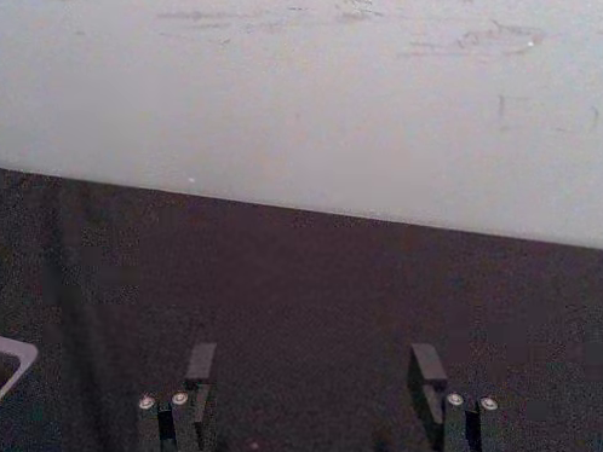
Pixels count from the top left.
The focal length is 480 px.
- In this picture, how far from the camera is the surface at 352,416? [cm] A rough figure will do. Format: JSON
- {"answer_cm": 26}
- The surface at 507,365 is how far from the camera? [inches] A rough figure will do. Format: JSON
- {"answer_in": 11}
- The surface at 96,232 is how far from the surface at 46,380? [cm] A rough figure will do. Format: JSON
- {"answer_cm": 14}
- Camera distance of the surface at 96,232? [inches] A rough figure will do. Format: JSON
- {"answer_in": 16}
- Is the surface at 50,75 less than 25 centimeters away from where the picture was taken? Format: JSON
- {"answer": false}
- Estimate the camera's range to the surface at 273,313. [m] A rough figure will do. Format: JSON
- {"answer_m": 0.32}
